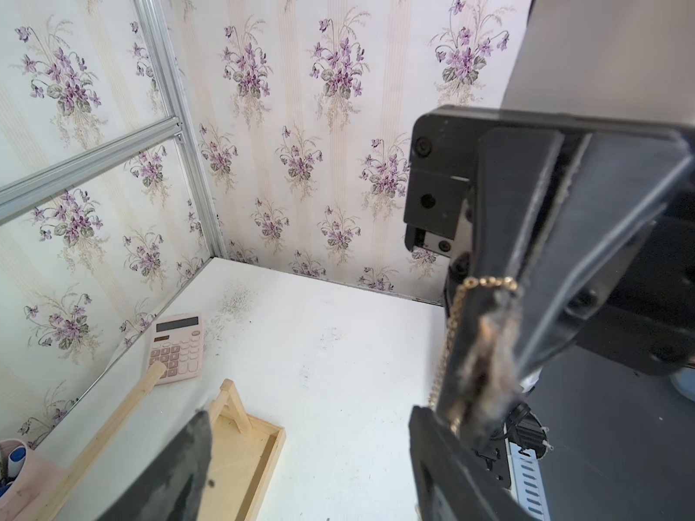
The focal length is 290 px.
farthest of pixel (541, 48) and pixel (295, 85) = pixel (295, 85)
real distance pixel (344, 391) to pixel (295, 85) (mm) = 617
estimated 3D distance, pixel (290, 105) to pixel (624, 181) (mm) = 683
